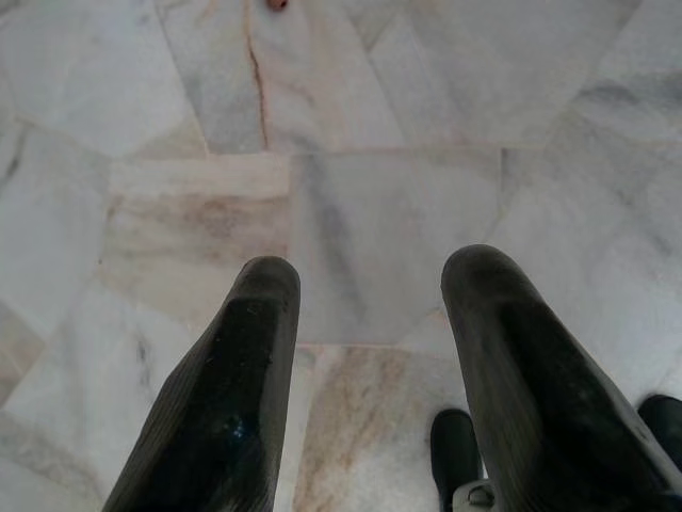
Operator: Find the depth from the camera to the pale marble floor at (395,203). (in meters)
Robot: 0.694
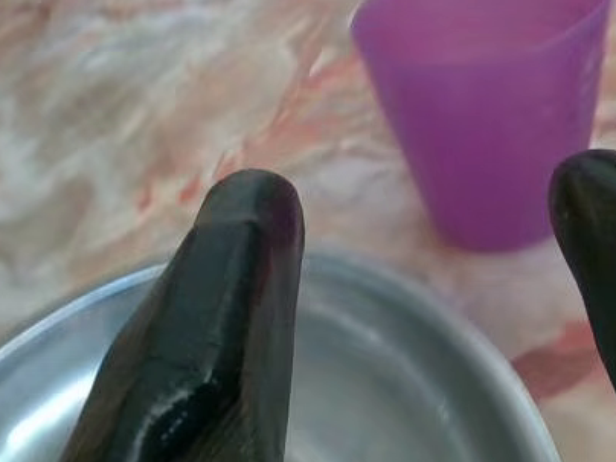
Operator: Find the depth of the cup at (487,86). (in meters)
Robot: 0.143
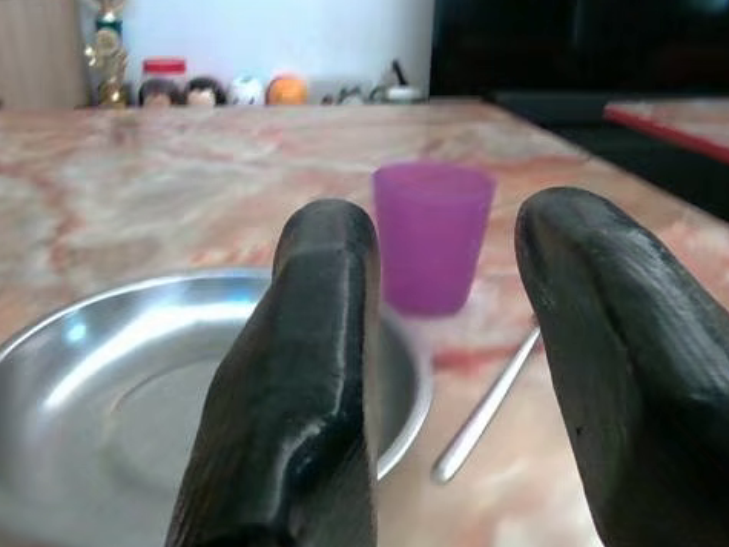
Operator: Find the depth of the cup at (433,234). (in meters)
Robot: 0.334
